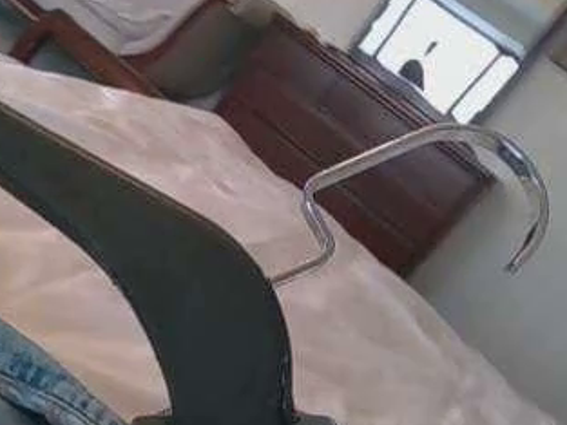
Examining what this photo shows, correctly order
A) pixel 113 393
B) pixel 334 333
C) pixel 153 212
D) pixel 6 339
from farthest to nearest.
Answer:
pixel 334 333
pixel 113 393
pixel 6 339
pixel 153 212

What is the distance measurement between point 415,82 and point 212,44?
3.140ft

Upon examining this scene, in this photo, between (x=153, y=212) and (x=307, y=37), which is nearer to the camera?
(x=153, y=212)

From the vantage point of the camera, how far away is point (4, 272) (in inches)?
23.04

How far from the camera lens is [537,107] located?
329.0cm

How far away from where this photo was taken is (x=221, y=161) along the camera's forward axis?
4.483 ft

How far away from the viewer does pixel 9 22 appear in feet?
11.944

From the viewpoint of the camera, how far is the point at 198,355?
0.191 m

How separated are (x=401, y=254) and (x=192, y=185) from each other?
197.7cm

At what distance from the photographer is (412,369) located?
1.105m

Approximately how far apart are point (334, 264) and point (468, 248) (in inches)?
88.52

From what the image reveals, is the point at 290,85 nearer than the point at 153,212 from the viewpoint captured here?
No

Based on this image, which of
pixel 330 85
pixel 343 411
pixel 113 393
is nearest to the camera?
pixel 113 393

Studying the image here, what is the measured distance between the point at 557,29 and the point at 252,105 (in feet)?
4.375

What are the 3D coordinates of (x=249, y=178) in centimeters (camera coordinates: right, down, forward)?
(-6.9, -6.5, 138.5)

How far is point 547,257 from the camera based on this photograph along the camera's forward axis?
10.761 feet

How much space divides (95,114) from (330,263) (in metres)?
0.486

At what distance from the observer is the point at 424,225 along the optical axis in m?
2.972

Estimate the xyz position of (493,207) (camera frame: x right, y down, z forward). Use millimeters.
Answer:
(940, -18, 3353)

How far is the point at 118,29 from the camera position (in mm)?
3130

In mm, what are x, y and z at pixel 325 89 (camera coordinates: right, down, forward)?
(166, -515, 3082)

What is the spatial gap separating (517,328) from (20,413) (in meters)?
3.195

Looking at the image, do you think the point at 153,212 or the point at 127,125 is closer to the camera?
the point at 153,212
